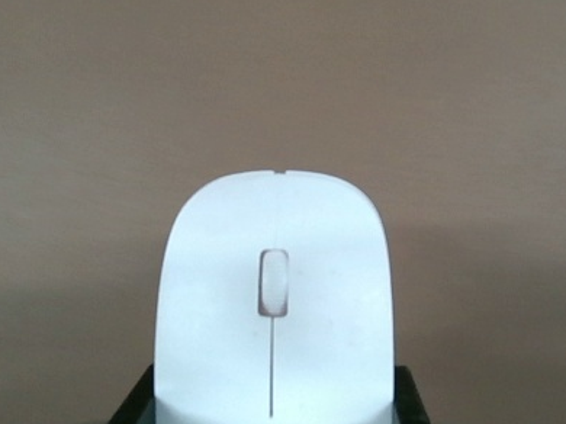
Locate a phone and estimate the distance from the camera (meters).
no phone visible

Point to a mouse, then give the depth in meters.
(273, 340), 0.127 meters

